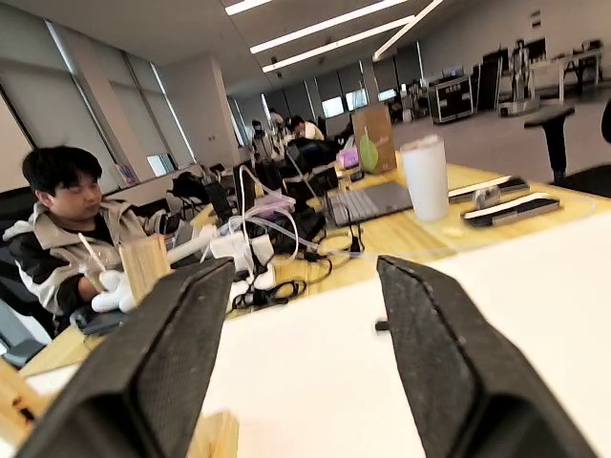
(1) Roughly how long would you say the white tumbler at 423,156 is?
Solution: About 17.8 cm
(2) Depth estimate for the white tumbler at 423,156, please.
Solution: About 59.8 cm
